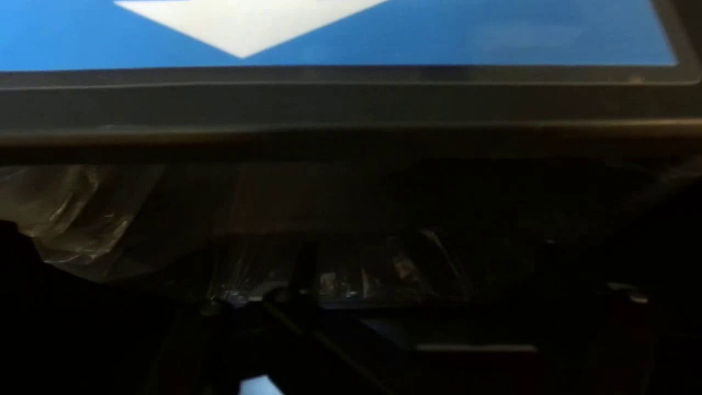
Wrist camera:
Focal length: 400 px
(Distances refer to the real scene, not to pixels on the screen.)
Distance (the spot at pixel (279, 21), the spot at pixel (679, 96)): 5.4 inches
Distance (the spot at pixel (335, 111), the spot at pixel (518, 38)): 2.7 inches
the spot at pixel (335, 111) camera range: 5.1 inches
the spot at pixel (309, 156) z-depth: 5.4 inches
depth reading for the spot at pixel (185, 127): 5.1 inches
